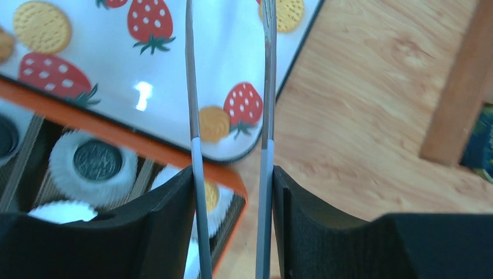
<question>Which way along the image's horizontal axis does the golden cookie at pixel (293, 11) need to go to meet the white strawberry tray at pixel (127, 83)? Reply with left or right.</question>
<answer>left</answer>
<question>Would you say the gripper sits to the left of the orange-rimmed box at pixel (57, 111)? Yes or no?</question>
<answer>no</answer>
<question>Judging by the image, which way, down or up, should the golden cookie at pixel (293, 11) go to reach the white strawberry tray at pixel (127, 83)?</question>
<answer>down</answer>
